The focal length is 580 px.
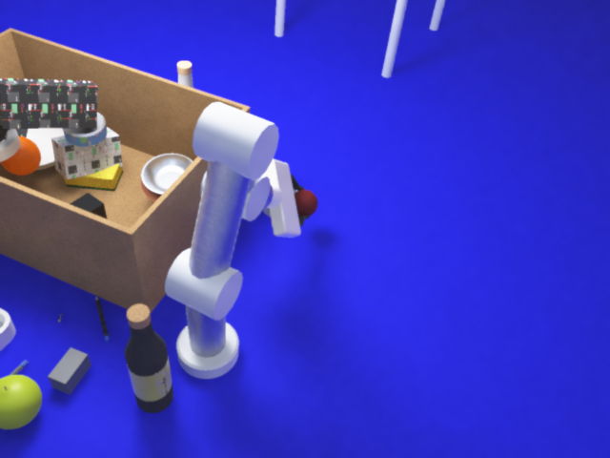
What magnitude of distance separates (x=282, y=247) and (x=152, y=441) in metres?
0.46

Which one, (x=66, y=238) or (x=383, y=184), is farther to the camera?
(x=383, y=184)

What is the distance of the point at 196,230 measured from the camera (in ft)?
2.68

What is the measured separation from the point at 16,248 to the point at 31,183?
23.2 centimetres

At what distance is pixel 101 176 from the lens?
4.066 feet

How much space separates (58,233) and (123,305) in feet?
0.58

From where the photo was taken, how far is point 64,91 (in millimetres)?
1096

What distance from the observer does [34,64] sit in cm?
131.9

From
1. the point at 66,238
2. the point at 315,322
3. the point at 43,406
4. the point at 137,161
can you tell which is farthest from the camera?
the point at 137,161

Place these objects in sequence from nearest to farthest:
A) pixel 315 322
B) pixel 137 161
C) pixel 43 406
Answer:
pixel 43 406 < pixel 315 322 < pixel 137 161

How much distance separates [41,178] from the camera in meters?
1.27

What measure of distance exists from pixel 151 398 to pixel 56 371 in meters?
0.17

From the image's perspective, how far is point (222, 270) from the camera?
0.84 metres

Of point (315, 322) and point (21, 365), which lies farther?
point (315, 322)

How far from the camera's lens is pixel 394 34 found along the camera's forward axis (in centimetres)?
161.0

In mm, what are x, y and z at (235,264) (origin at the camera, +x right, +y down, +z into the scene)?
(-138, 72, 1154)

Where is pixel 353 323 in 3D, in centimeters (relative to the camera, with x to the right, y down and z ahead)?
(9.0, 17.8, 107.9)

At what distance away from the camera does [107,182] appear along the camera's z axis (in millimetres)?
1246

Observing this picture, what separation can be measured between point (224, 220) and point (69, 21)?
4.309 ft

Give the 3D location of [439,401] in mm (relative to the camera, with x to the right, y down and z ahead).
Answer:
(230, 294, 983)

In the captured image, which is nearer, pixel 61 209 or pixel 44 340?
pixel 61 209

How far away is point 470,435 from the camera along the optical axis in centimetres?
94.5
